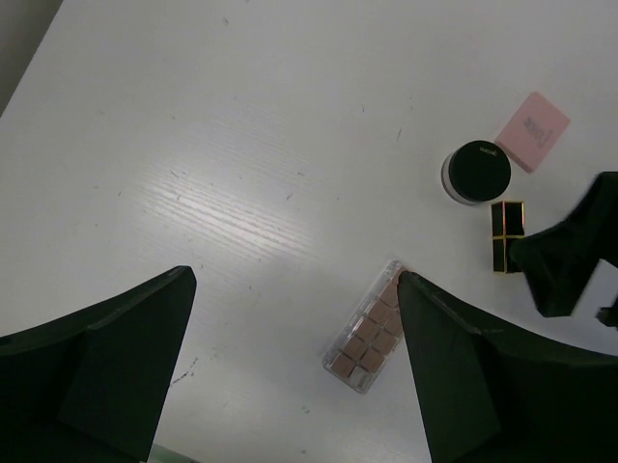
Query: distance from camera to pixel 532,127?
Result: 40.5 cm
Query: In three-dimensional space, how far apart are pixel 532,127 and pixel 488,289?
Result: 18.2 cm
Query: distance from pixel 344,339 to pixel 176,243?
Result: 19.0 cm
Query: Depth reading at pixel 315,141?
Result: 39.1 cm
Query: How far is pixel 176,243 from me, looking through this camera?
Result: 37.2 cm
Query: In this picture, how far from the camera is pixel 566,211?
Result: 40.8 cm
